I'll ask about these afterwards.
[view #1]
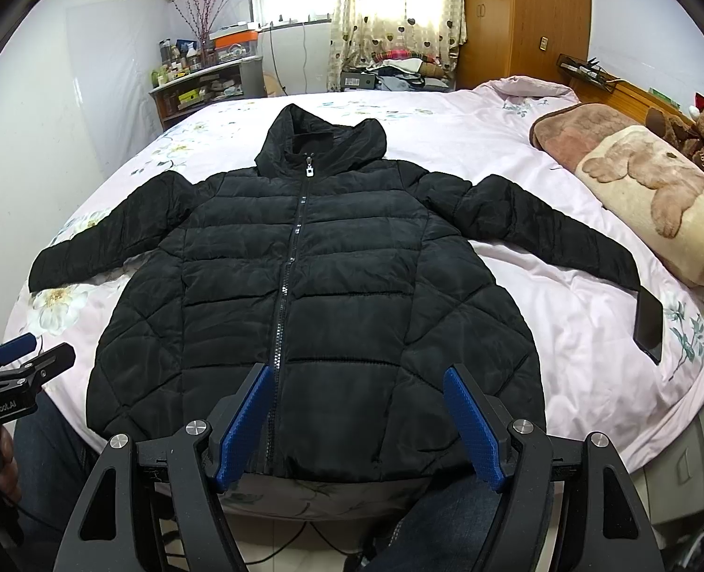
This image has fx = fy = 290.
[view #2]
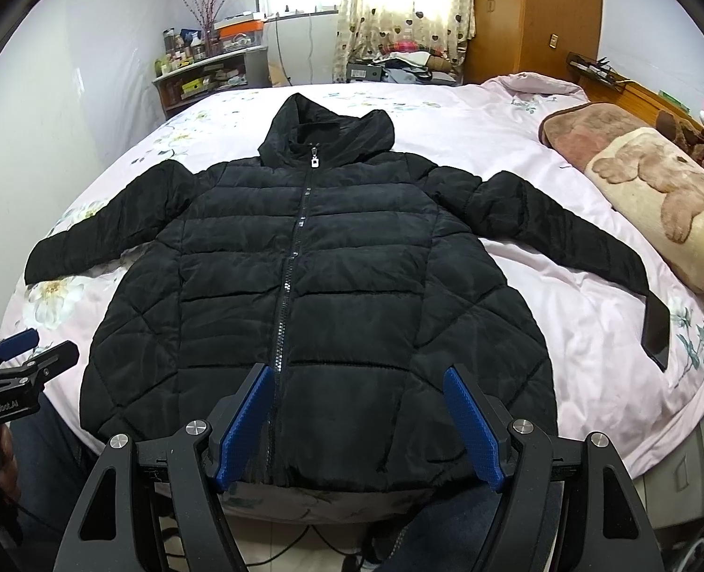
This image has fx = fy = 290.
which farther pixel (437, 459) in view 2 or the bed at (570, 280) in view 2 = bed at (570, 280) in view 2
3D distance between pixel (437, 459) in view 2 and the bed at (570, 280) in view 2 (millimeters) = 331
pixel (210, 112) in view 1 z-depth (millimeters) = 996
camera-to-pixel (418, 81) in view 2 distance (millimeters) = 1418
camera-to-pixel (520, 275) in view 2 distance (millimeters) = 347
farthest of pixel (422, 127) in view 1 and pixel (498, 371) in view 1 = pixel (422, 127) in view 1
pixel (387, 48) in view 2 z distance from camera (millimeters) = 1404
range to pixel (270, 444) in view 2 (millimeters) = 200
